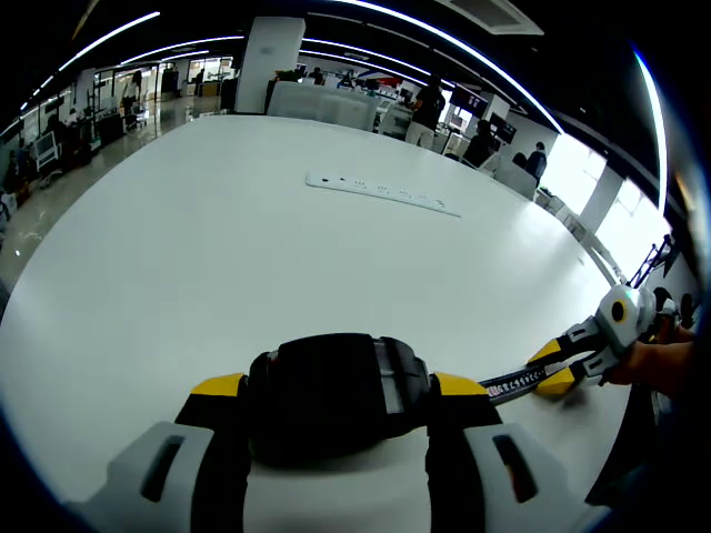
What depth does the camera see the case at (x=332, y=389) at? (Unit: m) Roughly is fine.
0.07 m
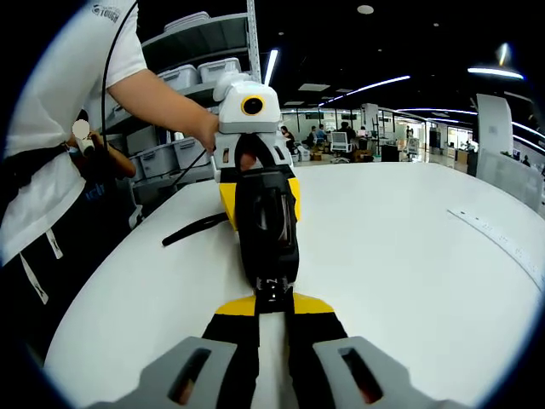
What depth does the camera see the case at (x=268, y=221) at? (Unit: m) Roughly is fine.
0.12 m
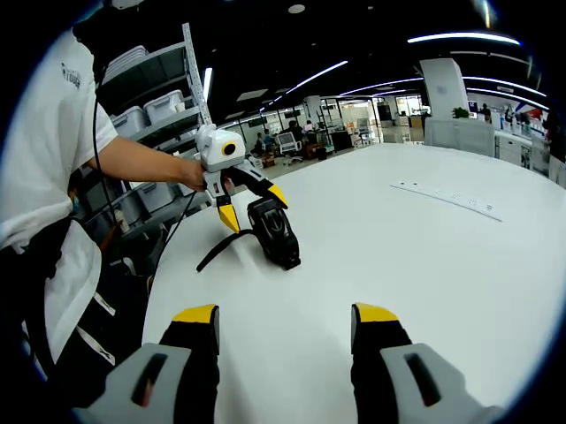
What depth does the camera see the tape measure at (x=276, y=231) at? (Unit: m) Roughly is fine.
0.25 m
